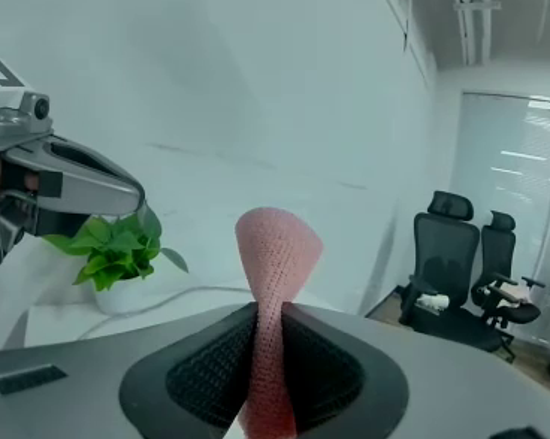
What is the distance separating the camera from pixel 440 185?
2068 millimetres

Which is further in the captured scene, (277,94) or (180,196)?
(277,94)

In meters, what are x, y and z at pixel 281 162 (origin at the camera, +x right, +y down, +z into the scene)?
(0.019, -0.167, 0.644)

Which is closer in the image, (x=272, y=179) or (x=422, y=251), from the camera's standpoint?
(x=272, y=179)

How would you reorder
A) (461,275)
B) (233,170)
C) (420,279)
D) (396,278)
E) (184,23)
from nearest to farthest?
(184,23) < (233,170) < (420,279) < (461,275) < (396,278)

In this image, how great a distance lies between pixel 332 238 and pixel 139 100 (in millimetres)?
871

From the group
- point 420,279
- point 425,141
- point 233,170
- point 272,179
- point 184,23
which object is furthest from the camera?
point 425,141

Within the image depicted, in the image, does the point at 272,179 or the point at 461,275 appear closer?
the point at 272,179

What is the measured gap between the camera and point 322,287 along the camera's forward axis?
41.24 inches

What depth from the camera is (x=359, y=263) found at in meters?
1.327

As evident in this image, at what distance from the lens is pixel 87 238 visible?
284mm

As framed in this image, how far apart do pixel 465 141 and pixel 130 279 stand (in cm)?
286.2

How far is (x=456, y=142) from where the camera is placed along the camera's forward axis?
75.49 inches

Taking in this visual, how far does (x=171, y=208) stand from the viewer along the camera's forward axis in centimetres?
45.8

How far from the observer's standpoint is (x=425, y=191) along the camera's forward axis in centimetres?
217.9

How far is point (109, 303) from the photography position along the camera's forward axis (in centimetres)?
34.0

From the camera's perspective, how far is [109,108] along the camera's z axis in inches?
12.67

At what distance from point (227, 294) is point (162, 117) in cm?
42.0

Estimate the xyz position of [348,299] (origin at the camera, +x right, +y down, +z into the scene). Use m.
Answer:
(0.464, 0.514, 1.377)

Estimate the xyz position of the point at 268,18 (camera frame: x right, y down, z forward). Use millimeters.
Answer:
(-21, -528, 463)

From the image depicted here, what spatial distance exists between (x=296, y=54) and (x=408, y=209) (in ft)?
6.046

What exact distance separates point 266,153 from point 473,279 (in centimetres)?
233.4

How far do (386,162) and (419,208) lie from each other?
4.525 ft
